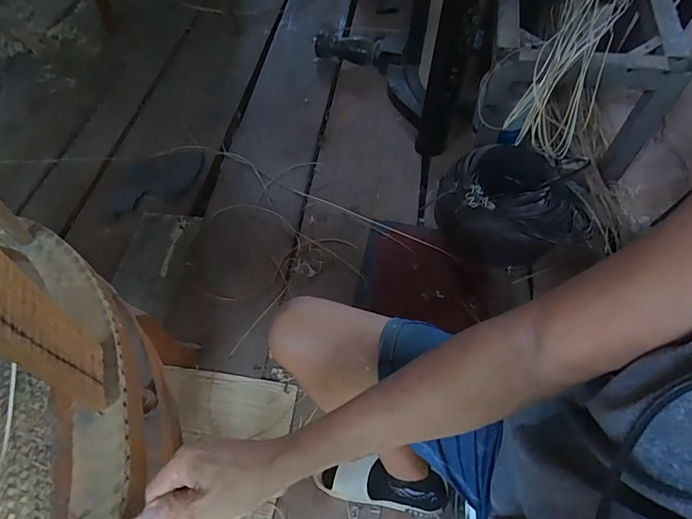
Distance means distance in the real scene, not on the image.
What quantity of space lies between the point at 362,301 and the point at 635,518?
78.3 cm

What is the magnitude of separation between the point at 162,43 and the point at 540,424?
1552 mm

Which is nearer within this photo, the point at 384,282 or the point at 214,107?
the point at 384,282

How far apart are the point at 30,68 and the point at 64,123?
1.099ft

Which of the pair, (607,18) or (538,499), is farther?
(607,18)

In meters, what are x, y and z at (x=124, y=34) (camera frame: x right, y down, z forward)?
(-0.737, -0.752, 1.456)

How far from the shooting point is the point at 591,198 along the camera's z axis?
3.427 feet

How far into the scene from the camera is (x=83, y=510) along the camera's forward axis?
0.365 m

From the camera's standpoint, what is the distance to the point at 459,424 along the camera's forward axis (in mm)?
375

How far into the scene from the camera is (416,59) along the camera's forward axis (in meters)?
1.326

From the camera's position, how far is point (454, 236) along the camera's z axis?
1033 mm

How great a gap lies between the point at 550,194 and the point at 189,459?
2.965 feet

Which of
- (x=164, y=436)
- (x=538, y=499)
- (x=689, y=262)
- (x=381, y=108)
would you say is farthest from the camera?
(x=381, y=108)

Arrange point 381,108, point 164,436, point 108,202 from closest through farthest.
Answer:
point 164,436 → point 108,202 → point 381,108

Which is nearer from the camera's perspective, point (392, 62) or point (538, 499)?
point (538, 499)

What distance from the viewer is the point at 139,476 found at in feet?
1.355

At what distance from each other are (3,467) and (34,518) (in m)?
0.069

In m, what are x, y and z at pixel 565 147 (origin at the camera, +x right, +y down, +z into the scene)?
(0.487, -0.248, 0.969)

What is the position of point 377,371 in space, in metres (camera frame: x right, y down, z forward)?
(0.036, 0.128, 0.500)

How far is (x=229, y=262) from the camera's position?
3.573 feet

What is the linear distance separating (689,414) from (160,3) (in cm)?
183.1

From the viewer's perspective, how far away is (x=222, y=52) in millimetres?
1498

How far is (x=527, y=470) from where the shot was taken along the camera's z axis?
37.4 centimetres
